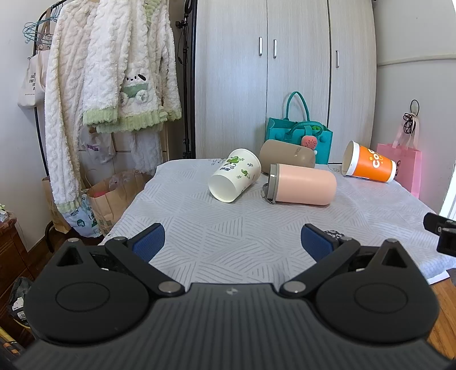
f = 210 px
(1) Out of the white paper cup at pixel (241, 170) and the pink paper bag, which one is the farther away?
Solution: the pink paper bag
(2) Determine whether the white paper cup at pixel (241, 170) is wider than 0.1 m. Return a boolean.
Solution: false
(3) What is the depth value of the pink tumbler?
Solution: approx. 0.318 m
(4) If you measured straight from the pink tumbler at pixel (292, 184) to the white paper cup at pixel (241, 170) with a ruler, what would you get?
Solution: approx. 0.083 m
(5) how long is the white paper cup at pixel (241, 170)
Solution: approx. 0.100 m
